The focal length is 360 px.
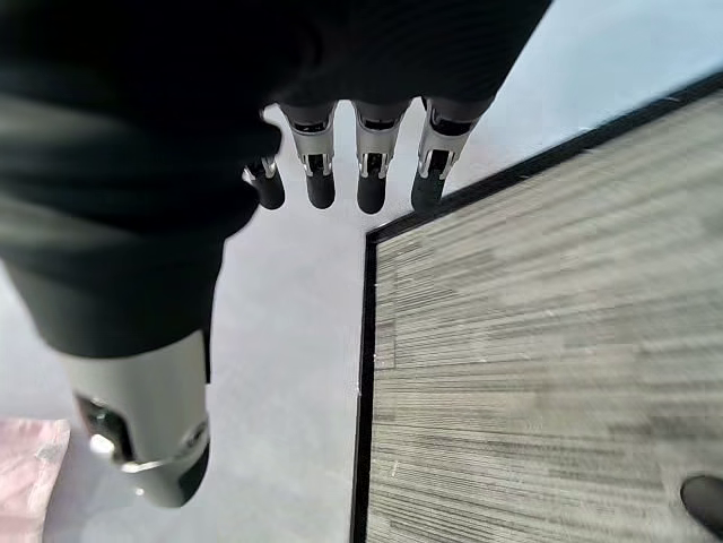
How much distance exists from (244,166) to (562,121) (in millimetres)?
746

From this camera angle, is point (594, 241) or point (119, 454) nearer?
point (119, 454)

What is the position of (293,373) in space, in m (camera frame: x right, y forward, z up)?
(-0.107, 0.742, -0.178)

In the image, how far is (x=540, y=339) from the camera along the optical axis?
0.668 m

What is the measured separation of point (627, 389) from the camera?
22.22 inches

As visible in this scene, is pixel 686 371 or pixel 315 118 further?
pixel 686 371

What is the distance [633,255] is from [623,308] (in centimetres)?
9.2

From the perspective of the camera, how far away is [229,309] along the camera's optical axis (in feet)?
2.225

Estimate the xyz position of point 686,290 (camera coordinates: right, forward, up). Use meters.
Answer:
(0.526, 0.546, -0.002)

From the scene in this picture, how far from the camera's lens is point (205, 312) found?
7.1cm

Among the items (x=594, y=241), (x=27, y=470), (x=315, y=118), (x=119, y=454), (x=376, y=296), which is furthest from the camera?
(x=376, y=296)

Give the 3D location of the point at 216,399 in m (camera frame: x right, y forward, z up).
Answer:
(-0.226, 0.629, -0.196)

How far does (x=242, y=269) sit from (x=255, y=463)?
364 millimetres

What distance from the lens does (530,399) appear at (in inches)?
25.77

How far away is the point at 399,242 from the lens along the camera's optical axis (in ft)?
3.164

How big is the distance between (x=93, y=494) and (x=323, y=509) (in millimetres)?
417

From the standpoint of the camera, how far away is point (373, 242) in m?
0.989

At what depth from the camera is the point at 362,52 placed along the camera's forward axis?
67 mm

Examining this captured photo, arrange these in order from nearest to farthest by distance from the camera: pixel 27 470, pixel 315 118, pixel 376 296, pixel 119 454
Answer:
1. pixel 119 454
2. pixel 315 118
3. pixel 27 470
4. pixel 376 296

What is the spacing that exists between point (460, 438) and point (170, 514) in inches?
21.00

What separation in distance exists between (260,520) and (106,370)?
0.707 meters

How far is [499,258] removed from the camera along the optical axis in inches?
30.13

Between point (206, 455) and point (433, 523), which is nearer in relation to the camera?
point (206, 455)
